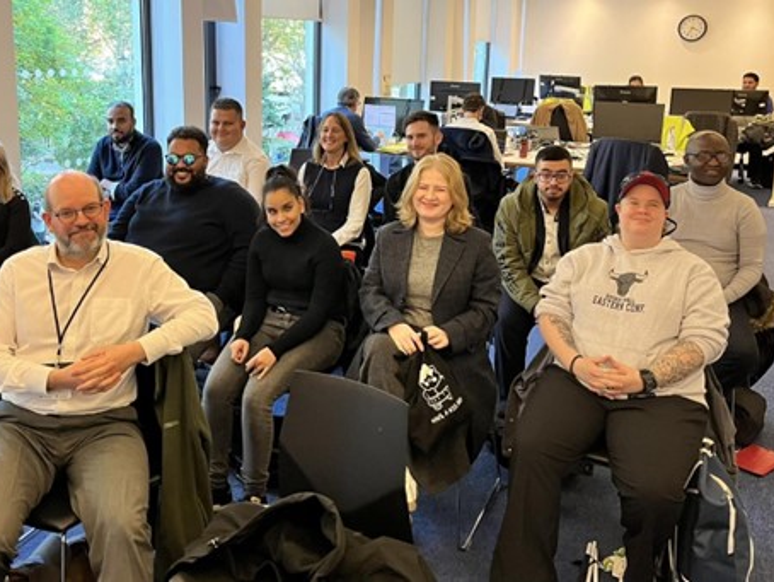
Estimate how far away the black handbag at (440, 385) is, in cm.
266.8
